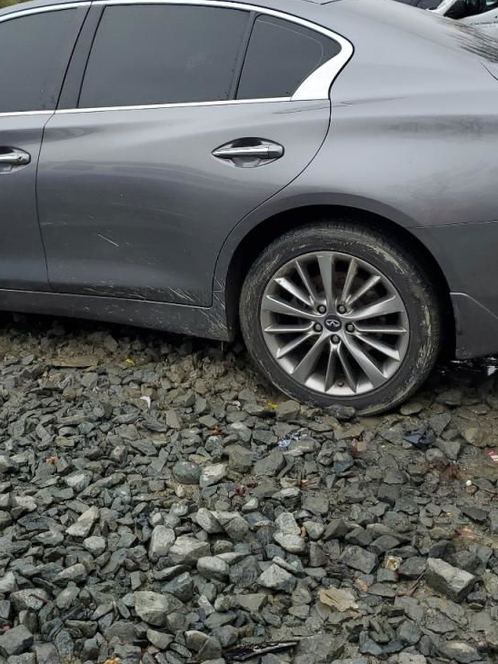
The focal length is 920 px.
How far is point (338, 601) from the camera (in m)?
2.47
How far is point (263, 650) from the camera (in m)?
2.30
